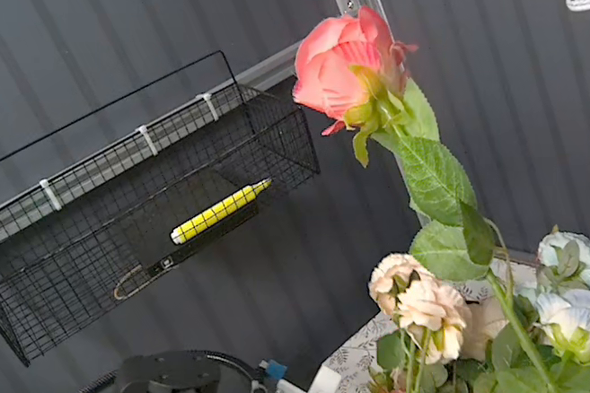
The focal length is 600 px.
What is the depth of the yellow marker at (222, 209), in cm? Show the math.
True size: about 12.2 cm
Edge pixels: (171, 240), (270, 181)
Size in the image = sqrt((270 - 171)^2 + (240 - 181)^2) = 115 px
Depth = focal length * true size / size in the image = 600 * 12.2 / 115 = 63.7 cm
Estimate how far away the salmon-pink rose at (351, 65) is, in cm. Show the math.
True size: about 6.7 cm
Edge pixels: (307, 105), (390, 31)
Size in the image = sqrt((390 - 307)^2 + (105 - 31)^2) = 111 px
Depth = focal length * true size / size in the image = 600 * 6.7 / 111 = 36.2 cm
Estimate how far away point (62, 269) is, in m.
0.70
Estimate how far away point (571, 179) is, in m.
0.78
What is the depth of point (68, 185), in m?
0.69
